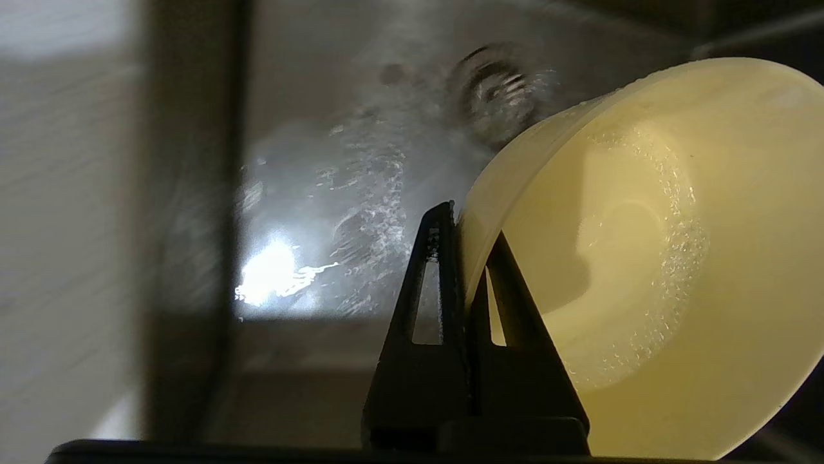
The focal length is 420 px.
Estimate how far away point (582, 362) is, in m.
0.16
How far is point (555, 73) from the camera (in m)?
0.43
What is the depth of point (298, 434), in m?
0.35
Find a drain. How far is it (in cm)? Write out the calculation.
Location: (493, 75)
Endpoints: (460, 120), (530, 65)
Apparent size = sqrt((530 - 460)^2 + (120 - 65)^2) = 89 px
Physical size ≈ 9.3 cm
Depth = focal length * physical size / apparent size = 420 * 9.3 / 89 = 43.9 cm
